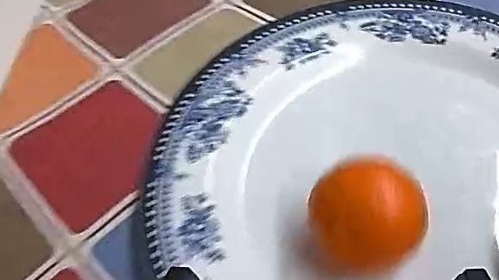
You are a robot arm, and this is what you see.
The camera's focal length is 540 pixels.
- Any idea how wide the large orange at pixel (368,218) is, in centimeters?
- approximately 3.7 cm
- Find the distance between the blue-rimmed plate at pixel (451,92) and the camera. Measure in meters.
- approximately 0.243 m
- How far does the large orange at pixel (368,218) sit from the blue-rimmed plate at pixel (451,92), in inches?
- approximately 4.0 in
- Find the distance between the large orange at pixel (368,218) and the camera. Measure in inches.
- approximately 6.4 in
